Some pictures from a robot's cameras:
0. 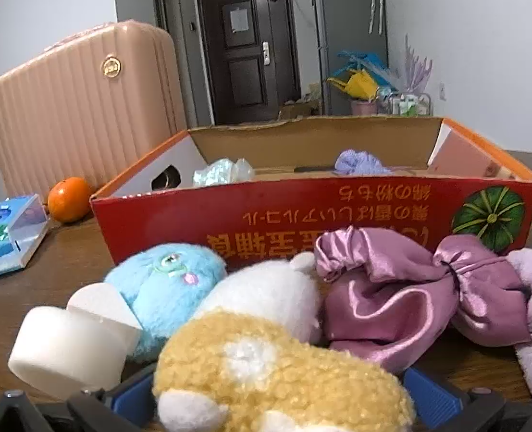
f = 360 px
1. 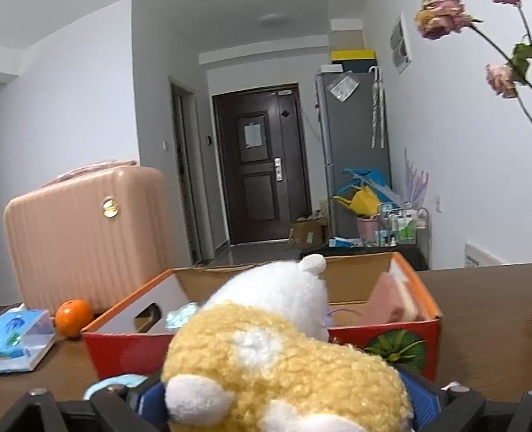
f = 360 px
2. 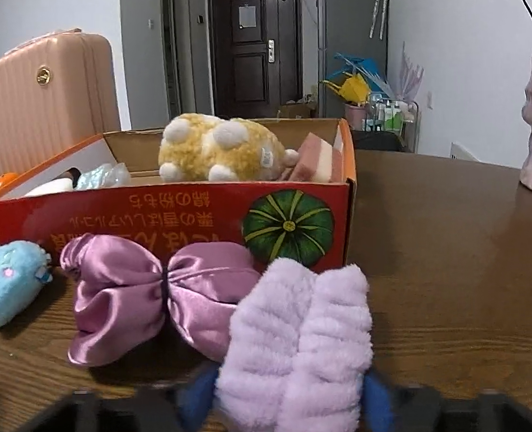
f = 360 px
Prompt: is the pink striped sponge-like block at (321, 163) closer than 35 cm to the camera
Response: Yes.

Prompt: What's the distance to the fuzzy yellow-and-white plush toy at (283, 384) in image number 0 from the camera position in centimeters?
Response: 9.3 cm.

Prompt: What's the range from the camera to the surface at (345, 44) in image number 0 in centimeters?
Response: 265.4 cm.

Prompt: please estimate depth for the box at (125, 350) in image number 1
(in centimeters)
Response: 29.5 cm.

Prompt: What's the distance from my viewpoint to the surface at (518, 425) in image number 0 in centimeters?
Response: 6.1 cm.

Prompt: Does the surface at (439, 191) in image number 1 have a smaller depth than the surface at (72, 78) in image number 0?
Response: No.

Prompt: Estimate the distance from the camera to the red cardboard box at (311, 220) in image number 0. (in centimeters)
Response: 23.3 cm.

